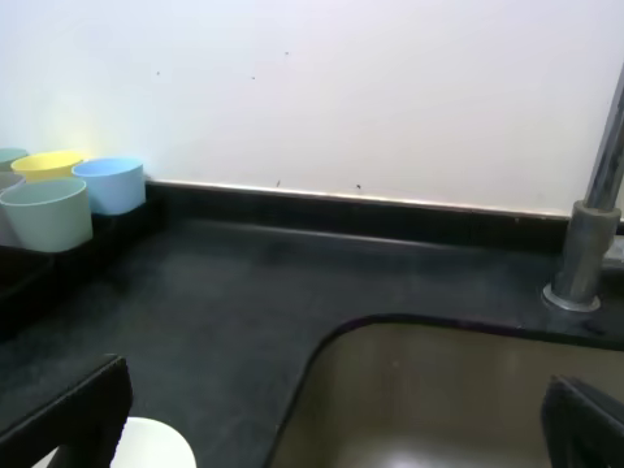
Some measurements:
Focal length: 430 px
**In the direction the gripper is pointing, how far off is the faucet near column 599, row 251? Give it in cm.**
25.0cm

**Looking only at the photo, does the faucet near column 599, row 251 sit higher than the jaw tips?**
yes

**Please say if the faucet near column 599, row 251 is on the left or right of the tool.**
right

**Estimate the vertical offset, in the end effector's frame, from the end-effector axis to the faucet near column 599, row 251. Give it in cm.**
down 10.7cm

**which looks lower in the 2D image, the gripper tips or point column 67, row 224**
the gripper tips

